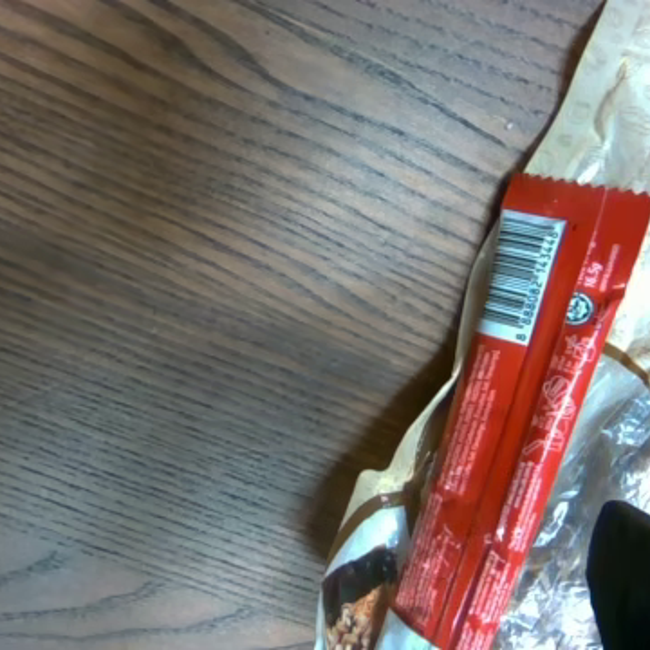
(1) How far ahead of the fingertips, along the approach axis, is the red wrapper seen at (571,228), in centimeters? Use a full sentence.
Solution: Along the gripper's pointing direction, the red wrapper seen at (571,228) lies ahead of the fingertips by 6.9 cm.
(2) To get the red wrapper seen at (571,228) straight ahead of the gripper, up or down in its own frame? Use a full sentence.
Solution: In the tool frame, pointing straight at the red wrapper seen at (571,228) requires the gripper to move up.
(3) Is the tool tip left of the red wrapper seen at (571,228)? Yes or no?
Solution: yes
